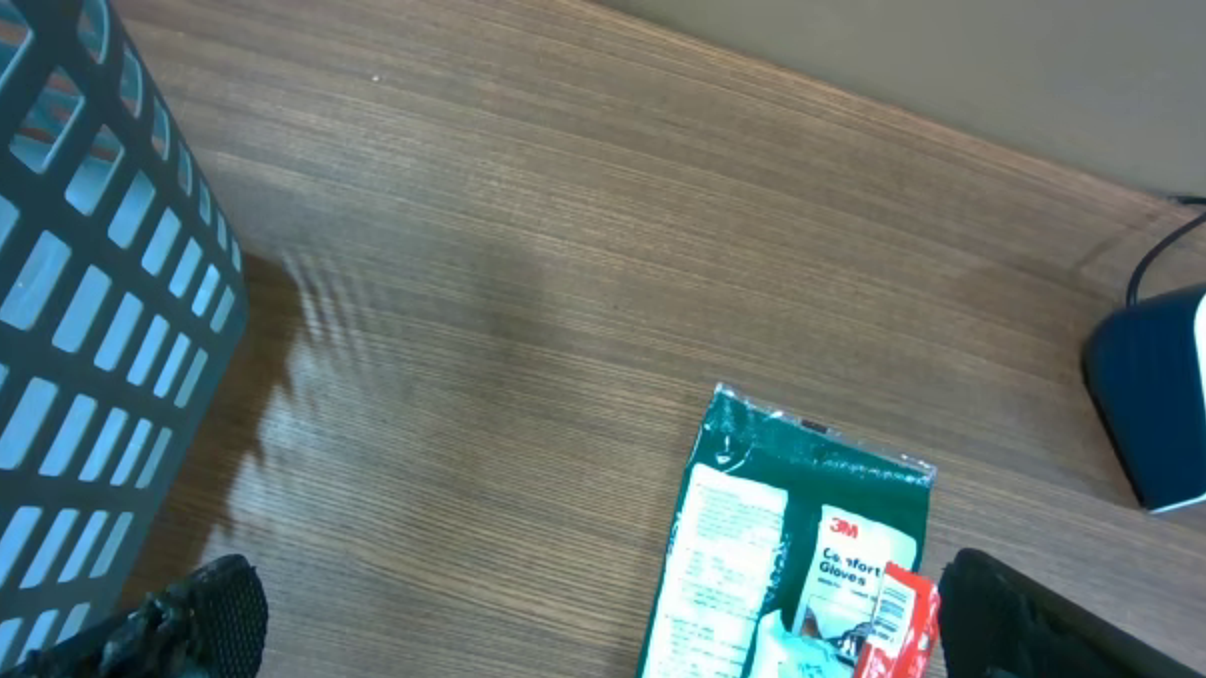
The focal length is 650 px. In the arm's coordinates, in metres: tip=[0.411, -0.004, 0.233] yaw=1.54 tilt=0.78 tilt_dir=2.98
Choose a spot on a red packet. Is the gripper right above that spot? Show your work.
Red packet: pixel (893, 657)
Spot straight below the gripper: (534, 578)
Offset right in the picture ≈ 0.182 m
Offset up in the picture ≈ -0.037 m
Picture right, in the arm's axes = (cos(yaw), sin(yaw)) = (cos(1.54), sin(1.54)) = (0.031, 1.000)
Picture up, in the arm's axes = (-sin(yaw), cos(yaw)) = (-1.000, 0.031)
Move = offset right × picture right + offset up × picture up = 0.182 × (0.031, 1.000) + (-0.037) × (-1.000, 0.031) = (0.043, 0.181) m
Goal = tip + move = (0.411, -0.004) + (0.043, 0.181) = (0.454, 0.177) m
Distance to move = √(0.043² + 0.181²) = 0.186 m
Lined up (within 0.02 m)? 0.186 ≥ 0.02, so no
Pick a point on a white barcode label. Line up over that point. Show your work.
White barcode label: pixel (893, 613)
Spot straight below the gripper: (534, 578)
Offset right in the picture ≈ 0.186 m
Offset up in the picture ≈ -0.016 m
Picture right, in the arm's axes = (cos(yaw), sin(yaw)) = (cos(1.54), sin(1.54)) = (0.031, 1.000)
Picture up, in the arm's axes = (-sin(yaw), cos(yaw)) = (-1.000, 0.031)
Move = offset right × picture right + offset up × picture up = 0.186 × (0.031, 1.000) + (-0.016) × (-1.000, 0.031) = (0.022, 0.186) m
Goal = tip + move = (0.411, -0.004) + (0.022, 0.186) = (0.433, 0.182) m
Distance to move = √(0.022² + 0.186²) = 0.187 m
Lined up before the move (within 0.02 m)? 0.187 ≥ 0.02, so no
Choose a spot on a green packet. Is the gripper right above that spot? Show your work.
Green packet: pixel (805, 503)
Spot straight below the gripper: (534, 578)
Offset right in the picture ≈ 0.141 m
Offset up in the picture ≈ 0.039 m
Picture right, in the arm's axes = (cos(yaw), sin(yaw)) = (cos(1.54), sin(1.54)) = (0.031, 1.000)
Picture up, in the arm's axes = (-sin(yaw), cos(yaw)) = (-1.000, 0.031)
Move = offset right × picture right + offset up × picture up = 0.141 × (0.031, 1.000) + 0.039 × (-1.000, 0.031) = (-0.035, 0.142) m
Goal = tip + move = (0.411, -0.004) + (-0.035, 0.142) = (0.376, 0.138) m
Distance to move = √((-0.035)² + 0.142²) = 0.146 m
Lined up (within 0.02 m)? 0.146 ≥ 0.02, so no
